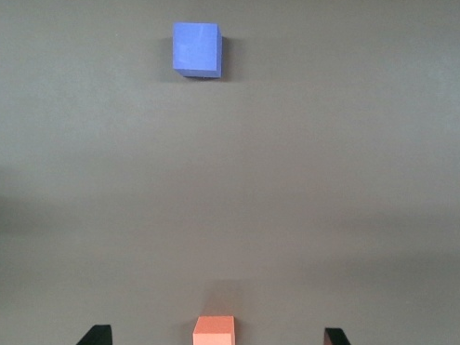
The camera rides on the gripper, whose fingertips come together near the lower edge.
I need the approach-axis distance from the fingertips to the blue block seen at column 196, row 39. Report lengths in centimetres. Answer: 34 centimetres.
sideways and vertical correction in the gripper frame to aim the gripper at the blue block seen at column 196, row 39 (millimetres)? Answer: Left: 50 millimetres; up: 239 millimetres.
